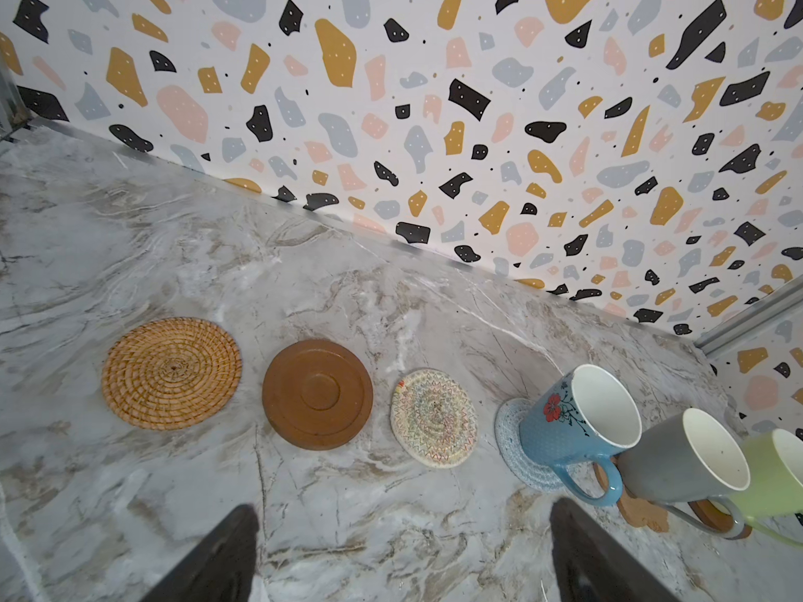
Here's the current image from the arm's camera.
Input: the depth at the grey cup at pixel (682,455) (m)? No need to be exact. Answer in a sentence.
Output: The grey cup at pixel (682,455) has a depth from the camera of 0.36 metres.
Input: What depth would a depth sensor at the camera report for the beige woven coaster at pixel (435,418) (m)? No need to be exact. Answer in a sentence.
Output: The distance from the camera to the beige woven coaster at pixel (435,418) comes out to 0.39 metres.
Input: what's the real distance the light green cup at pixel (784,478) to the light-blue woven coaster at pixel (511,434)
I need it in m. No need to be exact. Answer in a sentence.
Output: Measured in 3D, the distance from the light green cup at pixel (784,478) to the light-blue woven coaster at pixel (511,434) is 0.31 metres.
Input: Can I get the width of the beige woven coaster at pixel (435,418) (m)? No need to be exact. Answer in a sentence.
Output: A grasp on the beige woven coaster at pixel (435,418) requires a jaw opening of about 0.11 metres.
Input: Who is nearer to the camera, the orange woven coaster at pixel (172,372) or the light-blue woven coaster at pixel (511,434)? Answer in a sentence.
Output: Of the light-blue woven coaster at pixel (511,434) and the orange woven coaster at pixel (172,372), the one nearer the lens is the orange woven coaster.
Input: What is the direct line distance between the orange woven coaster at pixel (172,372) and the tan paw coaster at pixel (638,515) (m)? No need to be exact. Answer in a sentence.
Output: The tan paw coaster at pixel (638,515) lies at a distance from the orange woven coaster at pixel (172,372) of about 0.53 metres.
